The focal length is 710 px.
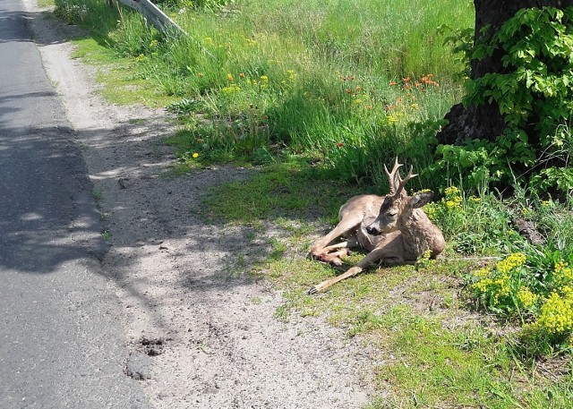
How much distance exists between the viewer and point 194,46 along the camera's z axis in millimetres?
12898

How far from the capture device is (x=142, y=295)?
5.91 m

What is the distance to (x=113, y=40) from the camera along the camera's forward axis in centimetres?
1653

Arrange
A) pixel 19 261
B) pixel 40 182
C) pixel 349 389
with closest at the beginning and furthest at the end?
pixel 349 389 → pixel 19 261 → pixel 40 182

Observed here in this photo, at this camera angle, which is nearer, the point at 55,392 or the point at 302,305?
the point at 55,392

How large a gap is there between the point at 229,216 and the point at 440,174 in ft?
7.20

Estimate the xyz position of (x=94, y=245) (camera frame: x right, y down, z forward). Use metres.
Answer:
(-1.86, 0.40, 6.89)

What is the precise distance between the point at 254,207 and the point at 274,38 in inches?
249

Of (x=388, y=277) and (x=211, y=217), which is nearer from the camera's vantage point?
(x=388, y=277)

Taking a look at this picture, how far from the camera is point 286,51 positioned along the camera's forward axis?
1236 centimetres

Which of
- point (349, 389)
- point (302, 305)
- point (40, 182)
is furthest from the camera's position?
point (40, 182)

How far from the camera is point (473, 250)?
612 centimetres

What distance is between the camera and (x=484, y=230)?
20.8 feet

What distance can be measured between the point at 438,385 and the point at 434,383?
24 millimetres

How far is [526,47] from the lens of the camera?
6.56m

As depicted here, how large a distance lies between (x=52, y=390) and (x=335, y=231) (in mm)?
2862

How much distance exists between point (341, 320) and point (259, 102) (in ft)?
19.0

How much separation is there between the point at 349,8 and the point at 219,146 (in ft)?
22.0

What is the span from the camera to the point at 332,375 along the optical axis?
183 inches

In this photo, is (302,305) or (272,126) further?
(272,126)

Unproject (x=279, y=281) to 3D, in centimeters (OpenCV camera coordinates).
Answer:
(-6, 65, 599)

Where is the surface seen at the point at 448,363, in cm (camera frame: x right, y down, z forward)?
(105, 104, 463)

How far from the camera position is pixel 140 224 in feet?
24.2
